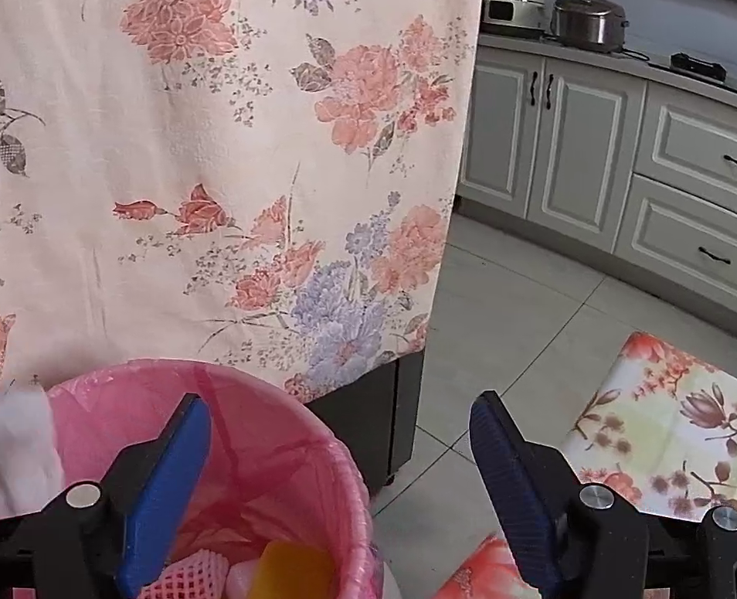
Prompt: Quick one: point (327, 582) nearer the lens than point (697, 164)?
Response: Yep.

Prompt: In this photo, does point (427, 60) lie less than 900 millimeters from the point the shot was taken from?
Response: Yep.

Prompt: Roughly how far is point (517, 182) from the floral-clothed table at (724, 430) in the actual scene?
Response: 1584 millimeters.

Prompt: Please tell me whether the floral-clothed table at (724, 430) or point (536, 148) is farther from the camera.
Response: Point (536, 148).

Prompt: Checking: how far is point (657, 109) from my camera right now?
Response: 1244 millimeters.

